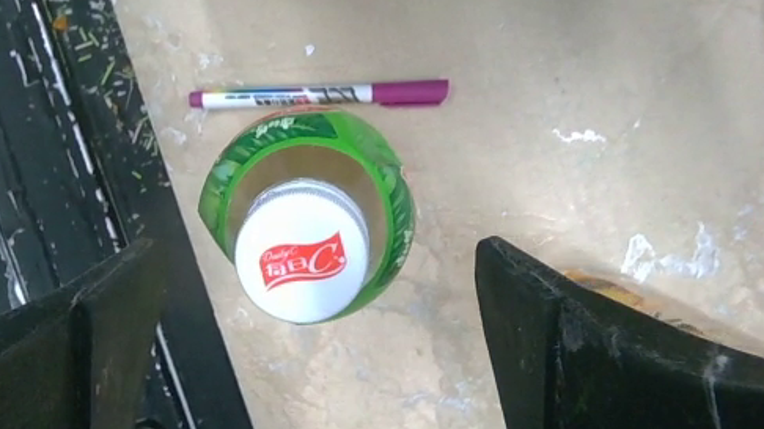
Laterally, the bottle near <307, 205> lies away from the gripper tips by 0.2 cm left.
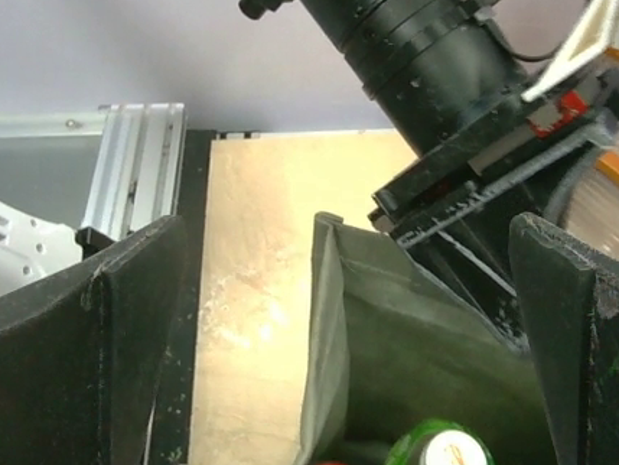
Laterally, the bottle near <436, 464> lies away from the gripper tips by 4.2 cm right.
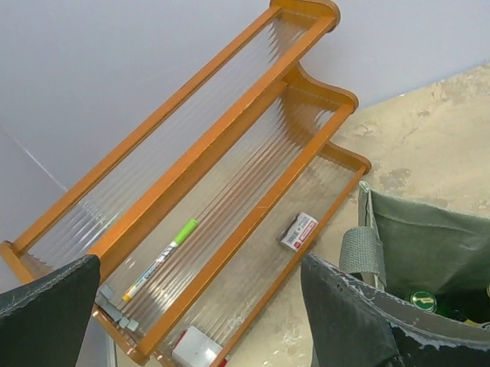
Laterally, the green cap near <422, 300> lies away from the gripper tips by 21.3 cm right.
